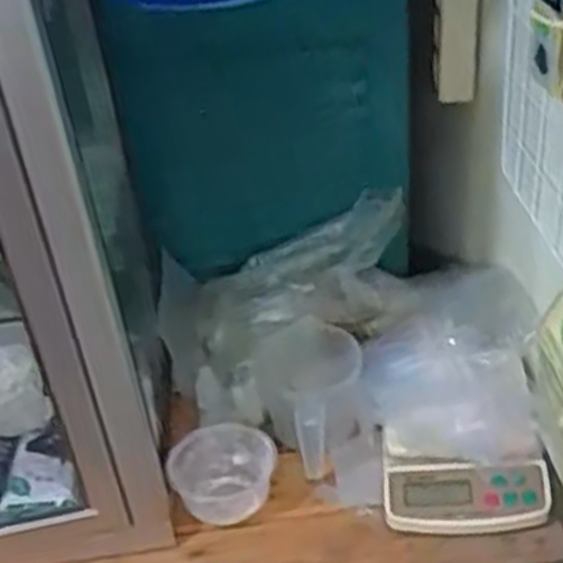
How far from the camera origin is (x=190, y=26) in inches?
38.17

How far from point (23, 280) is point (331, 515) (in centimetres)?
41.1

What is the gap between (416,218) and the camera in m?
1.110

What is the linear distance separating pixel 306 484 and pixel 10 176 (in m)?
0.406

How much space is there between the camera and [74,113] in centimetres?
92.0

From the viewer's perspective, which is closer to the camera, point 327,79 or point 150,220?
point 327,79

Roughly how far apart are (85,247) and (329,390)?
292mm

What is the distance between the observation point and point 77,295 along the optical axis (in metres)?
1.053

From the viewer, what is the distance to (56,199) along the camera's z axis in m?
0.978

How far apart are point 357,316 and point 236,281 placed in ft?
0.452

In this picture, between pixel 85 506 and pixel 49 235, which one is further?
pixel 49 235

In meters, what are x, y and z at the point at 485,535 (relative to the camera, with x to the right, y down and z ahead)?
(0.186, 0.232, 0.850)

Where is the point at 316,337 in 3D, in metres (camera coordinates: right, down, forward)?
(0.037, 0.058, 0.996)

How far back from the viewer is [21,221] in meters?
1.002

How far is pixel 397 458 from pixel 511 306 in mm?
199

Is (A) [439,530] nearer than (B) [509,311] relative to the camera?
Yes

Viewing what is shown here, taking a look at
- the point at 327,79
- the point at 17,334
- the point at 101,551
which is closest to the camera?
the point at 17,334

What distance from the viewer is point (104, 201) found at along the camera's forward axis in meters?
0.996

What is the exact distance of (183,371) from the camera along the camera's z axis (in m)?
1.029

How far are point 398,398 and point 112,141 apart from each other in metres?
0.372

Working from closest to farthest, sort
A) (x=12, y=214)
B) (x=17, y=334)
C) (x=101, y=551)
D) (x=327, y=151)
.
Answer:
1. (x=17, y=334)
2. (x=101, y=551)
3. (x=12, y=214)
4. (x=327, y=151)

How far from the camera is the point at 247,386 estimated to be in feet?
3.268

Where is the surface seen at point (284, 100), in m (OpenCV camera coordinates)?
(0.006, -0.223, 1.229)
